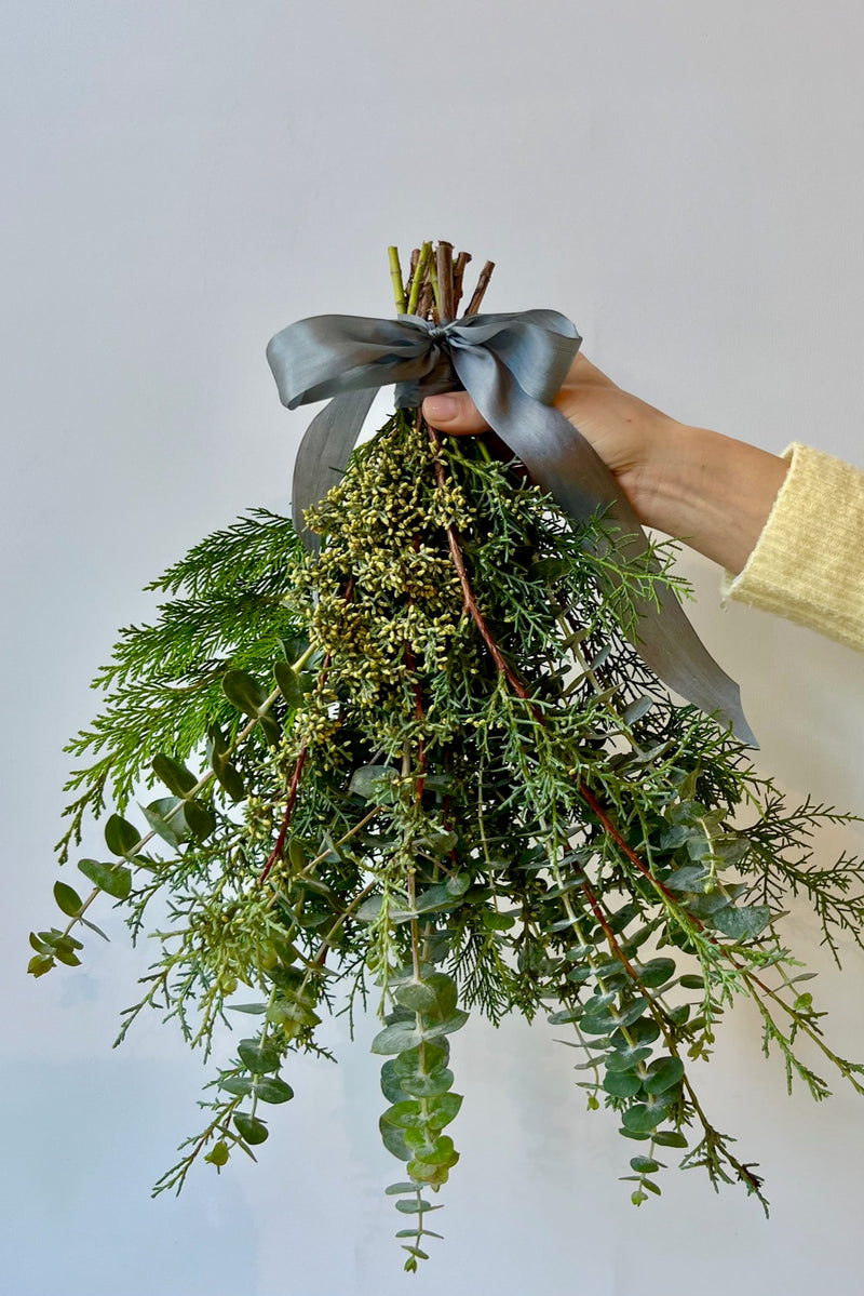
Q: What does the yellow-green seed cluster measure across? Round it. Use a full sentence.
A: Edge to edge, the yellow-green seed cluster spans 0.07 metres.
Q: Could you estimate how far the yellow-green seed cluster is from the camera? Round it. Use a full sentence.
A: Relative to the camera, the yellow-green seed cluster sits at a depth of 0.68 metres.
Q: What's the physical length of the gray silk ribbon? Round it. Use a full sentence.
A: The estimate for the length of the gray silk ribbon is 0.28 metres.
